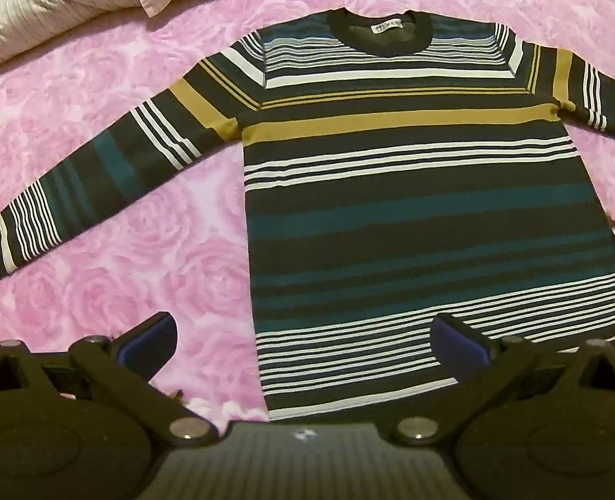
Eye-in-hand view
Estimate how far from the lens the point at [448, 80] is. Use mm. Leave out the unit. -> 479
Say which is more distant from the camera: the point at [415, 432] or the point at [345, 347]. -> point at [345, 347]
Let me know the depth of the point at [33, 274]. Use mm. Leave out the unit. -> 406
Need depth of the point at [607, 305] from the camera. Use mm. Leave out the unit. -> 353
Distance of the point at [23, 469] from the lens? Use mm. Leave out the unit. -> 43
Is the gap between the camera and the point at [373, 115] smaller than 1000 mm? Return a boolean. -> true
What is the true 3D distance from the point at [415, 432] to the point at [345, 347]? Use mm. Leave out the unit. -> 311
